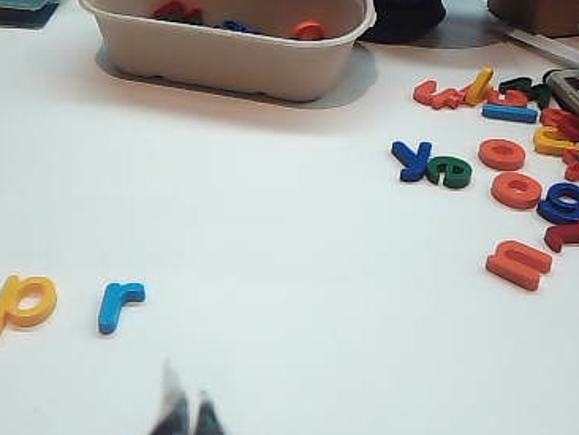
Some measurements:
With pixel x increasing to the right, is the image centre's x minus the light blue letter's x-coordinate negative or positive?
positive

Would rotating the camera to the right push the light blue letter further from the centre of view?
yes

